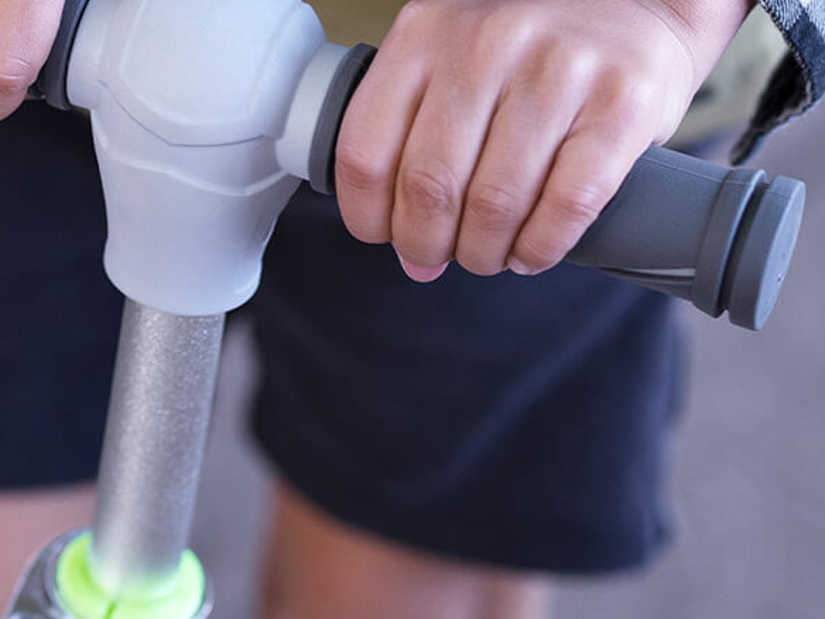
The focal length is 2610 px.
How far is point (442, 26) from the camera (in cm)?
59.8
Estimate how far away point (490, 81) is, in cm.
59.1
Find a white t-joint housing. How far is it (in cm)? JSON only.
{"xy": [197, 123], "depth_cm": 59.0}
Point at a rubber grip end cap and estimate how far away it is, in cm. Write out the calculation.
Location: (763, 252)
Opposite edges: (740, 327), (788, 177)
Size in pixels = √((788 − 740)² + (327 − 177)²) = 157 px
Actual size ≈ 3.4 cm
Distance from the camera = focal length × actual size / size in pixels = 2610 × 3.4 / 157 = 56.5 cm
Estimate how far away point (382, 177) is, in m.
0.594
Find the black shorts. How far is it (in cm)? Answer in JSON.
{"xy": [334, 332], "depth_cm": 92.6}
